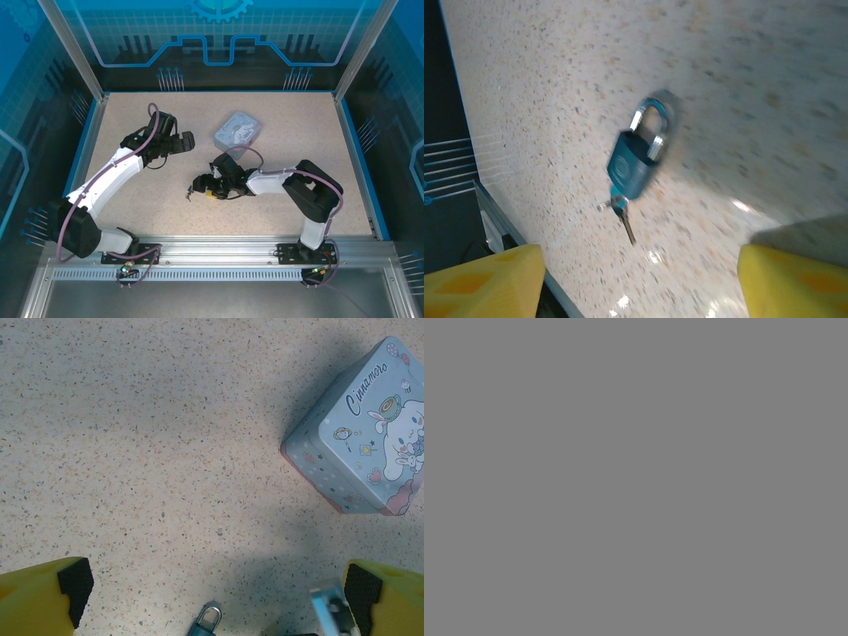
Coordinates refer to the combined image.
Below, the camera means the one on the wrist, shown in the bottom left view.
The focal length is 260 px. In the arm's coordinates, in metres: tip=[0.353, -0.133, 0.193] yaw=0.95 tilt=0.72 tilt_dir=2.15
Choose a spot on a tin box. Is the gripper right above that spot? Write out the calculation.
Tin box: pixel (361, 433)
Where the gripper would land: (162, 541)
Gap right in the picture ~ 0.184 m
Gap up in the picture ~ 0.107 m
Picture right, in the arm's axes = (cos(yaw), sin(yaw)) = (cos(0.95), sin(0.95)) = (0.582, 0.813)
Picture up, in the arm's axes = (-sin(yaw), cos(yaw)) = (-0.813, 0.582)
Move = gap right * picture right + gap up * picture up = 0.184 * (0.582, 0.813) + 0.107 * (-0.813, 0.582) = (0.020, 0.212) m
Goal = tip + move = (0.353, -0.133) + (0.020, 0.212) = (0.373, 0.079) m
Length of the move = sqrt(0.020**2 + 0.212**2) = 0.213 m
Lined up (within 0.02 m)? 0.213 >= 0.02, so no
